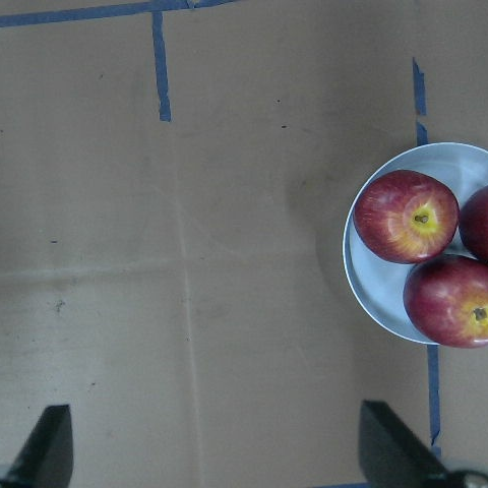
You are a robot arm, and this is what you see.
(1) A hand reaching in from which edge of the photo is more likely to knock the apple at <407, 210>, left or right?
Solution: Right.
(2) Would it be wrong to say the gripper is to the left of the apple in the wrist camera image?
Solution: No.
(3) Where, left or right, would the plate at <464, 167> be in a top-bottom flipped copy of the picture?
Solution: Right.
